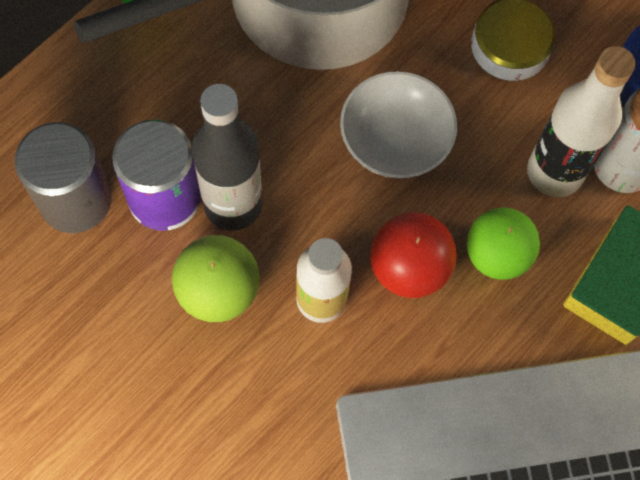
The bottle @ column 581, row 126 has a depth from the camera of 100.4 cm.
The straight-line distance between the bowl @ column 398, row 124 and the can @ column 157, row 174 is 27.7 cm.
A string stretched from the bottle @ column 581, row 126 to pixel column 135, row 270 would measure 45.1 cm.
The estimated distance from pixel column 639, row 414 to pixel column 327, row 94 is 45.1 cm.
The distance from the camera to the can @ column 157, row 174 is 102.3 cm.
